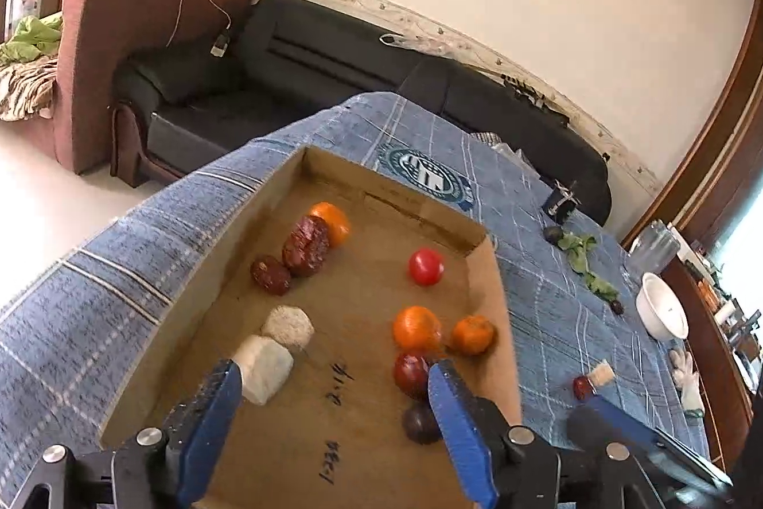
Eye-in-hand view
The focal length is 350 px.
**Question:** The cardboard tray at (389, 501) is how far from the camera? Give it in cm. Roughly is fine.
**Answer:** about 16 cm

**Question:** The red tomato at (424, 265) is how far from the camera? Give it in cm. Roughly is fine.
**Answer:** about 28 cm

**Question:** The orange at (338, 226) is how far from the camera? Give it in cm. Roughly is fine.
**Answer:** about 27 cm

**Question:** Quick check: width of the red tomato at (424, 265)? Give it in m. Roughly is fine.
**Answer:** about 0.03 m

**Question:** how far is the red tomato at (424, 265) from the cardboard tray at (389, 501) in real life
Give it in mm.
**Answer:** about 182 mm

